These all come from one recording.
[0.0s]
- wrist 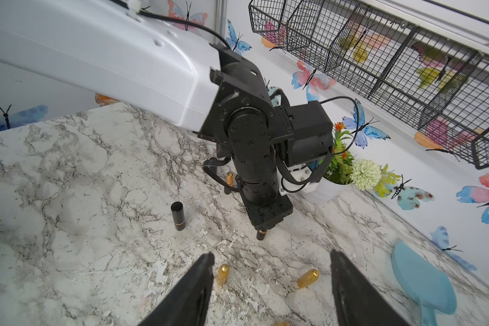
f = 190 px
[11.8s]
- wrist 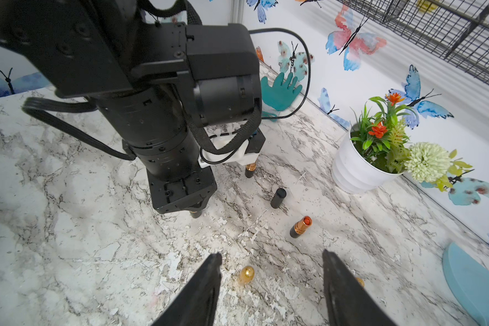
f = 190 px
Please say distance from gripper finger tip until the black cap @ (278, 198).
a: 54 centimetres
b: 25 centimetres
b

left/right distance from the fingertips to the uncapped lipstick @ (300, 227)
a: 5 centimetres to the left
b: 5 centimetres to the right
b

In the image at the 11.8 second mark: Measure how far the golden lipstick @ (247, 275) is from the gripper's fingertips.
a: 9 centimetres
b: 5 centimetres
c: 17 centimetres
c

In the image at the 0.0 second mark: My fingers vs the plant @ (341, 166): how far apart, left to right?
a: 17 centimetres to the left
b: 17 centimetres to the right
b

